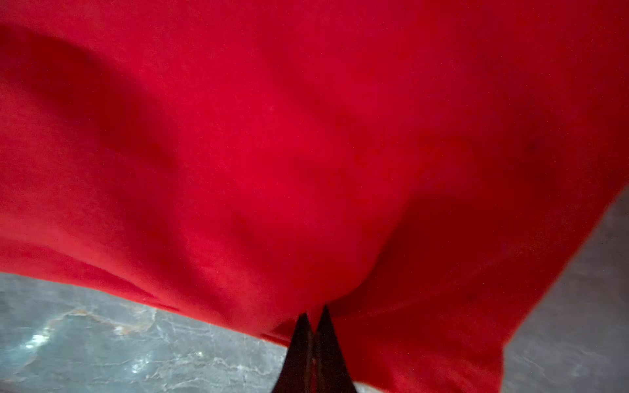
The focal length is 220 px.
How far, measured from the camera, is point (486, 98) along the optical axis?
0.286 feet

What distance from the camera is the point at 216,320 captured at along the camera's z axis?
11.1 cm

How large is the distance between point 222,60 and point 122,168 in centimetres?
5.5

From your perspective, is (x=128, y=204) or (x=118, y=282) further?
(x=118, y=282)

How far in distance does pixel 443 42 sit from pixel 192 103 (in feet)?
0.317

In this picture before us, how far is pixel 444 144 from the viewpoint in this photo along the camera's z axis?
3.59 inches

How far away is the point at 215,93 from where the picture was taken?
0.083 meters

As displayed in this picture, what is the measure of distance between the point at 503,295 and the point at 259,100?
0.445 feet

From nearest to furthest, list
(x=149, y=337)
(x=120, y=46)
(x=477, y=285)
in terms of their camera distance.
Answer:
(x=120, y=46), (x=477, y=285), (x=149, y=337)

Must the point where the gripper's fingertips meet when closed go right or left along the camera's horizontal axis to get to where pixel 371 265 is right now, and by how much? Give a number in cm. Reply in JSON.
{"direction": "right", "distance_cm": 2.9}

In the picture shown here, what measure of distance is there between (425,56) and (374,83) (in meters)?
0.021

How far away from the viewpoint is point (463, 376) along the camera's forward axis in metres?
0.110

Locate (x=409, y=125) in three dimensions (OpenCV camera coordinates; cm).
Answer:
(4.1, -2.5, 9.1)

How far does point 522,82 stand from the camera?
0.084 m

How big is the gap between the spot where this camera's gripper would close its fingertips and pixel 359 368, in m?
0.044

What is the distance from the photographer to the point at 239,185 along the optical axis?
0.296ft

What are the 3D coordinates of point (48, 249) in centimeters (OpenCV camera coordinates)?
(-12.4, 2.6, 10.5)

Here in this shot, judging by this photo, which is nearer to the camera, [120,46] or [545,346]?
[120,46]

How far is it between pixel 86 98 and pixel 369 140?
108 millimetres

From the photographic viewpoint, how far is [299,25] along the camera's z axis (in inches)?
3.14

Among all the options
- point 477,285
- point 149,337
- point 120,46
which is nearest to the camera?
point 120,46

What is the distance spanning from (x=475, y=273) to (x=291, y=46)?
120 millimetres

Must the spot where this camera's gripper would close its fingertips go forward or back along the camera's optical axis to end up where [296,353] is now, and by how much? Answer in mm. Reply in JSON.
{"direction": "back", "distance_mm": 28}

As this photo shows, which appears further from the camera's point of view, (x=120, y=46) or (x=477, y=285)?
(x=477, y=285)

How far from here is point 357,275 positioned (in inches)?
3.99

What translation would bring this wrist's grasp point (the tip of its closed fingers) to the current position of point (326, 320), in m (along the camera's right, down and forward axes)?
(0.007, -0.006, -0.014)

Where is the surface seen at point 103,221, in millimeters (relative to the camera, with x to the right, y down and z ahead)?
(-82, 11, 88)
